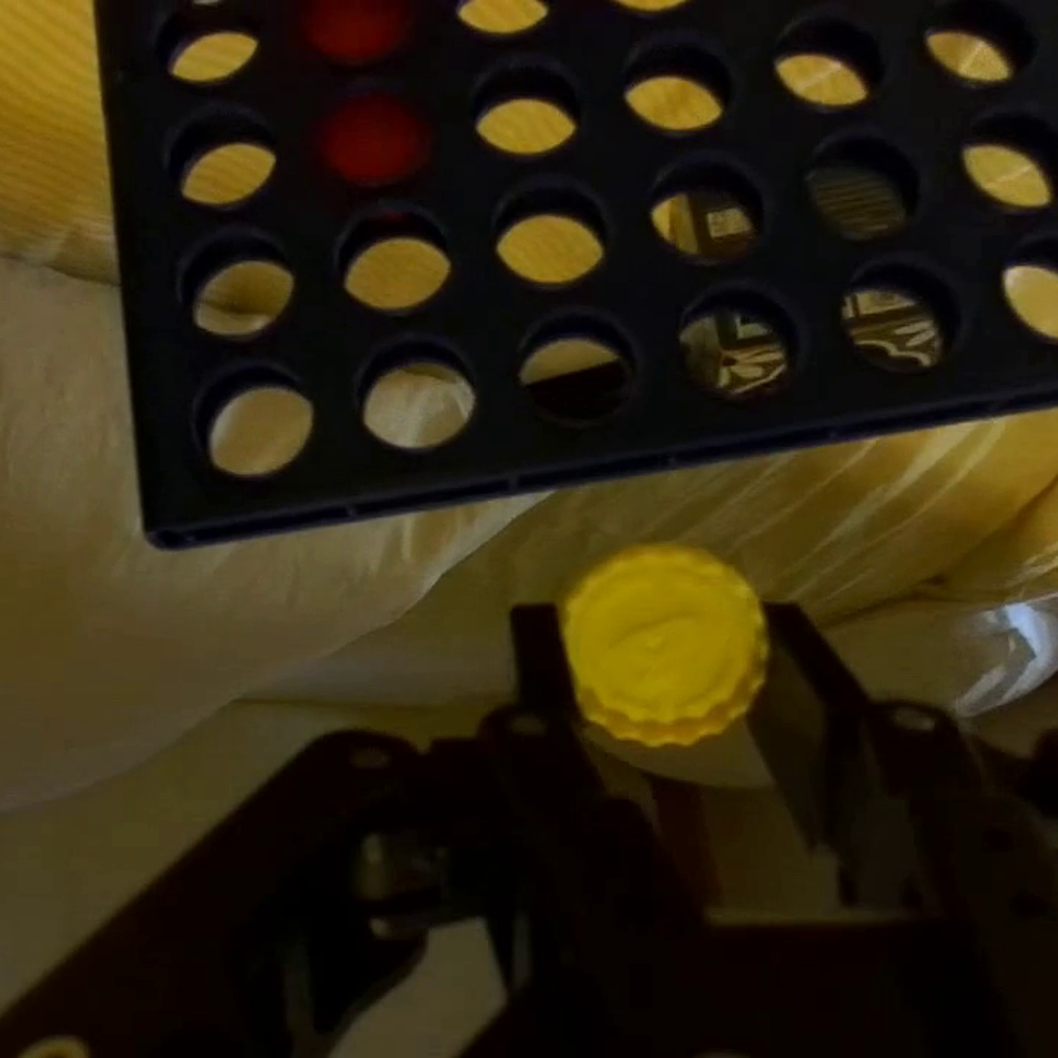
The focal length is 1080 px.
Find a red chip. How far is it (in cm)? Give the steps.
Pixel: (376, 137)
Opposite edges: (341, 174), (408, 107)
Size in pixels = √((408 − 341)² + (174 − 107)²) = 95 px
Actual size ≈ 2.2 cm
Depth = focal length × actual size / size in pixels = 1080 × 2.2 / 95 = 25.0 cm
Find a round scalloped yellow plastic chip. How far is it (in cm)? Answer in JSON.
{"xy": [663, 614], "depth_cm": 15.7}
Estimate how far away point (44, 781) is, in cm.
65.7
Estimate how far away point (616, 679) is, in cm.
15.8
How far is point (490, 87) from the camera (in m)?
0.247
